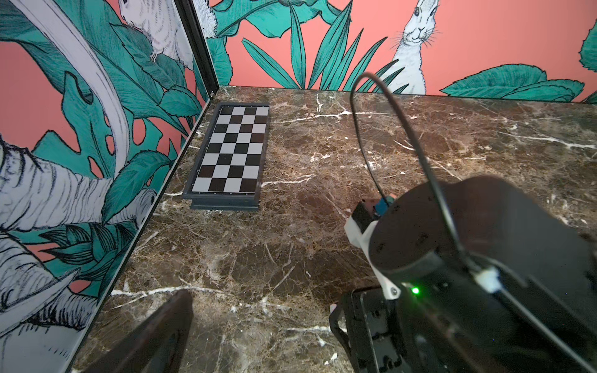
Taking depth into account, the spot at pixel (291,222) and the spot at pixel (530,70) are 27.5 inches apart.
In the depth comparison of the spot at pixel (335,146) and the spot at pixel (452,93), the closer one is the spot at pixel (335,146).
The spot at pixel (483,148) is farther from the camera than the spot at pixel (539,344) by 14.4 inches.
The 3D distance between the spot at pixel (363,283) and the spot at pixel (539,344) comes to 9.4 inches.
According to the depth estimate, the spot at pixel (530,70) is 20.6 inches from the camera.
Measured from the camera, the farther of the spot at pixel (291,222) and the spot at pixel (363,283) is the spot at pixel (291,222).
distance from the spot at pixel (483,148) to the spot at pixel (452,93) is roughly 8.4 inches
